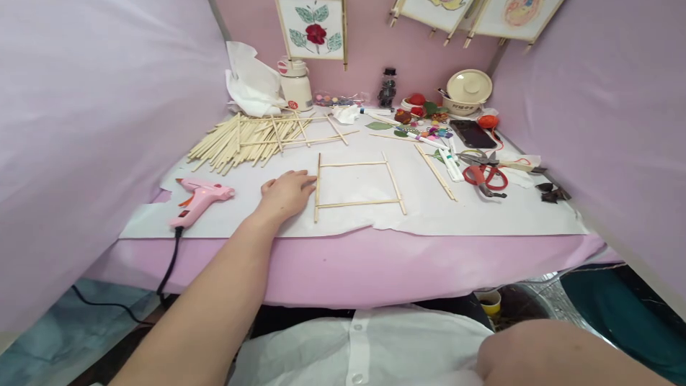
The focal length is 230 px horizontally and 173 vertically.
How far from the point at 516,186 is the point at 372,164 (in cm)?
30.9

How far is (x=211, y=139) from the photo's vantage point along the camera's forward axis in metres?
0.57

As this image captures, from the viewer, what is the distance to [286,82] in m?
0.64

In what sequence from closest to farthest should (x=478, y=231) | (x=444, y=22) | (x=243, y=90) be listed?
(x=478, y=231) → (x=444, y=22) → (x=243, y=90)

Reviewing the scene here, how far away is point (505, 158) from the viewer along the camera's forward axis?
1.634 feet

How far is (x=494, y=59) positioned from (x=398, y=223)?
2.352ft

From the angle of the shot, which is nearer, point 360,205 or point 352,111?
point 360,205

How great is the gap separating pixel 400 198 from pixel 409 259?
13.9cm

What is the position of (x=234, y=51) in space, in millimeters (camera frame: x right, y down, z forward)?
(-296, -519, 614)

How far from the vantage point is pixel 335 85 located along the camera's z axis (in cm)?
71.1

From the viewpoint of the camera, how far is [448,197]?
42.8 centimetres

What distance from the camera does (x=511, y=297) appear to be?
31.54 inches

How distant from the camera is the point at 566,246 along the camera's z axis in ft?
1.25

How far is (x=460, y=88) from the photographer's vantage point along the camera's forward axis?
24.04 inches

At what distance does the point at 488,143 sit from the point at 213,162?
2.205ft

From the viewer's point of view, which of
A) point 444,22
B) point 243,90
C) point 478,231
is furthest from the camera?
point 243,90

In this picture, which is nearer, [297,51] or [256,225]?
[256,225]

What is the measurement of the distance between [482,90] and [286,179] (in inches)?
26.56

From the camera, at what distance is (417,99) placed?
2.231ft

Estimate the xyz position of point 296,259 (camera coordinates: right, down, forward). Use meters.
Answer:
(-0.067, 0.130, 0.371)

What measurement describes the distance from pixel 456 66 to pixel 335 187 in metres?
0.65

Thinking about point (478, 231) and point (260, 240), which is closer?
point (260, 240)

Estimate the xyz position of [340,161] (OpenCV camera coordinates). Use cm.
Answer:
(-0.3, -9.5, 51.0)
